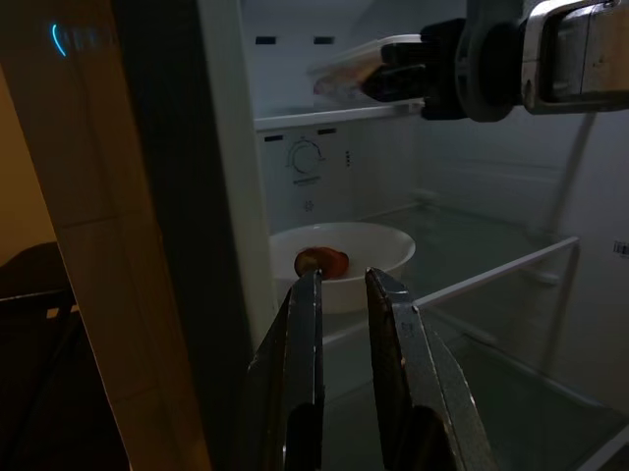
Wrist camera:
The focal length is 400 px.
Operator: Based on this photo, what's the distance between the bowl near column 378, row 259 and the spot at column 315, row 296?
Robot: 357 mm
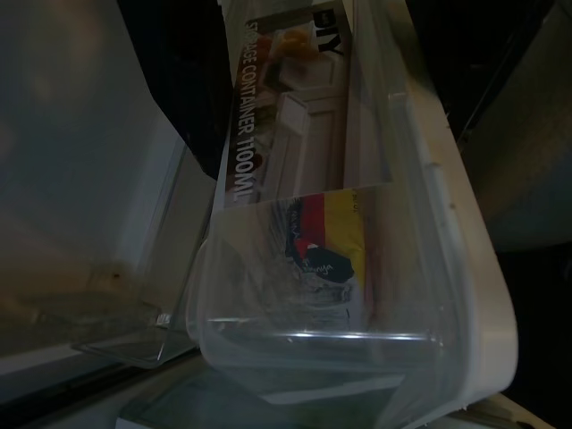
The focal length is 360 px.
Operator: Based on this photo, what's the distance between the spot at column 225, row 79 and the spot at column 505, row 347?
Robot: 69 mm
